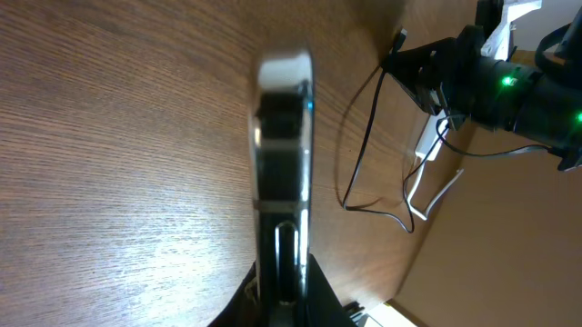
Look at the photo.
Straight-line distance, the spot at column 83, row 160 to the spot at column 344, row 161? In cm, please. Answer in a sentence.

From the spot at column 83, row 160 to the spot at column 344, row 161 it is 28.4 cm.

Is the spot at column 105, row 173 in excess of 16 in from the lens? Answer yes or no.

no

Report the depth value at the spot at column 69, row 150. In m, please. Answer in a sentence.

From where the picture was taken, the spot at column 69, row 150 is about 0.165 m away.

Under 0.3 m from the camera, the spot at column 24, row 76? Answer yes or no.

yes

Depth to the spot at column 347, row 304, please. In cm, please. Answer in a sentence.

Measured from the camera, the spot at column 347, row 304 is 60.7 cm away.

